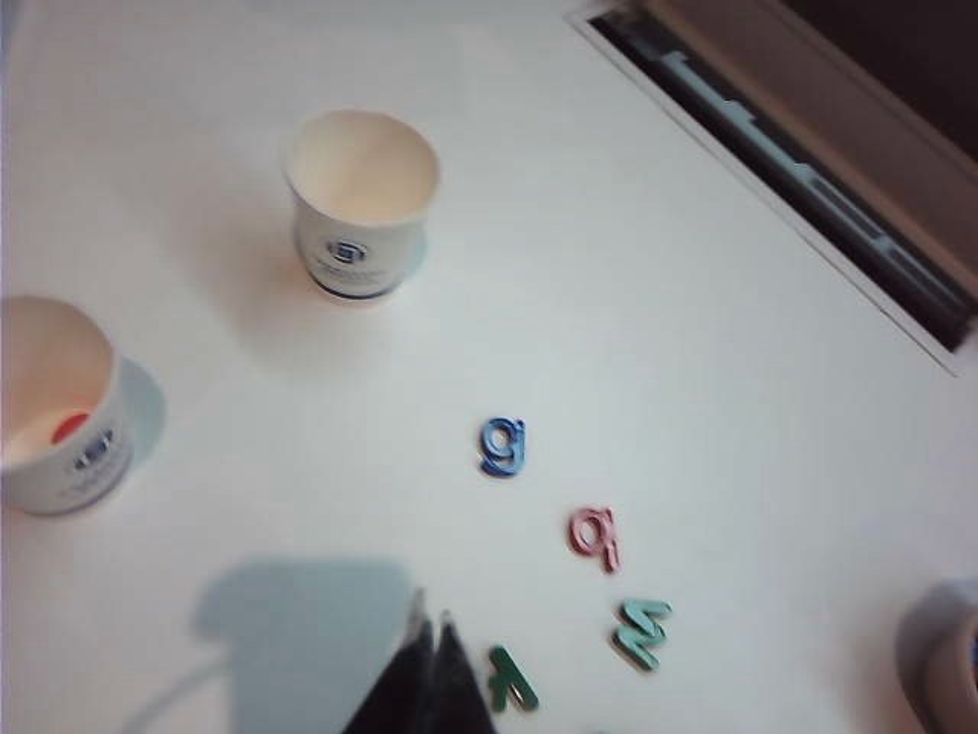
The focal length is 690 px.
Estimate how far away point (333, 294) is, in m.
0.37
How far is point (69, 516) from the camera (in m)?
0.30
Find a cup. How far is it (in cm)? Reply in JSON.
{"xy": [361, 172], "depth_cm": 36.4}
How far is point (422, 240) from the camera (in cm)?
41.8
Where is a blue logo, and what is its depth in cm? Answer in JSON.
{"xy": [344, 251], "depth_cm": 33.0}
